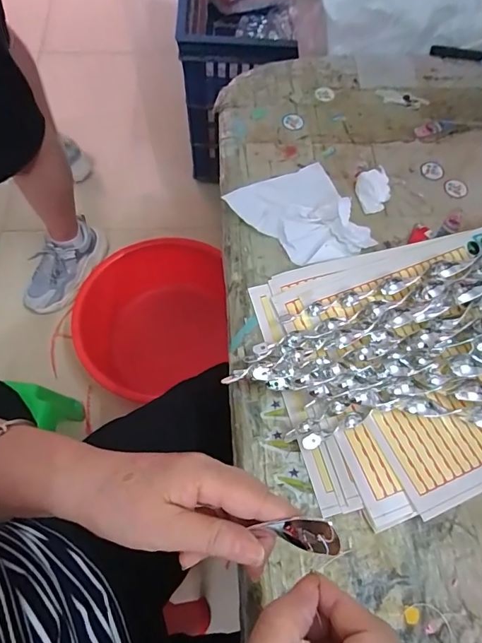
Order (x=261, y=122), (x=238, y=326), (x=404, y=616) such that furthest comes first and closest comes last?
1. (x=261, y=122)
2. (x=238, y=326)
3. (x=404, y=616)

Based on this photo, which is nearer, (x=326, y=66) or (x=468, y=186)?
(x=468, y=186)

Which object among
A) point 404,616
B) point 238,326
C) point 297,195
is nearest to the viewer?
point 404,616

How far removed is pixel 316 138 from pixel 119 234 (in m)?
0.920

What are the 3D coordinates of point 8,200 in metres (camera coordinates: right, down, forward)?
(-0.663, -0.342, 1.239)

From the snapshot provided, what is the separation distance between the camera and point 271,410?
0.373m

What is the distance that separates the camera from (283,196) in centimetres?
47.5

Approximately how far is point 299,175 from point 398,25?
293mm

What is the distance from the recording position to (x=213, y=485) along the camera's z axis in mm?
236

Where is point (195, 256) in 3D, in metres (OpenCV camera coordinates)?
(-0.117, -0.167, 1.106)

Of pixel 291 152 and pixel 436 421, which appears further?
pixel 291 152

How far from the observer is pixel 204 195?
1.495m

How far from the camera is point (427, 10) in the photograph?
0.584 meters

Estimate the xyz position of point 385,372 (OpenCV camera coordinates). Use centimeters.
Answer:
(12.2, 4.3, 35.1)

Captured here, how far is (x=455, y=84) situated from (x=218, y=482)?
0.613 m

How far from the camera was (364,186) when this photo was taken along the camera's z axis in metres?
0.469

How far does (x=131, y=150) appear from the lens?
184.4 cm

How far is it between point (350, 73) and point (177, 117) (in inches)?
54.05

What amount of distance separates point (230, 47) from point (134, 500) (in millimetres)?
1093

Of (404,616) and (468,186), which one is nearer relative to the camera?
(404,616)

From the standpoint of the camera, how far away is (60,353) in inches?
44.44

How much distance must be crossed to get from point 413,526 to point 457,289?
0.213 metres

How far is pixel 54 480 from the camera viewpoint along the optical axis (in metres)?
0.242
